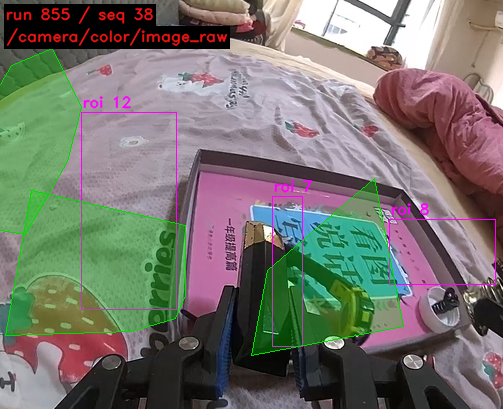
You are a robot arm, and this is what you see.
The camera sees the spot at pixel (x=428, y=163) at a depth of 66.1 centimetres.
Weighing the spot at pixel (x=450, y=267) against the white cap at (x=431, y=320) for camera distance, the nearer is the white cap at (x=431, y=320).
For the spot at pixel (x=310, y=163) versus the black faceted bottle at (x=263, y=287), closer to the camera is the black faceted bottle at (x=263, y=287).
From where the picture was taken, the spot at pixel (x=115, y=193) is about 23.0 centimetres away.
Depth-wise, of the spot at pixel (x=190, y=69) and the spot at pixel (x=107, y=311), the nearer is the spot at pixel (x=107, y=311).
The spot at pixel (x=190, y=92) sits 48.6 centimetres from the camera.
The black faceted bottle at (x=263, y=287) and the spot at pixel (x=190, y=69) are 65.8 centimetres apart.
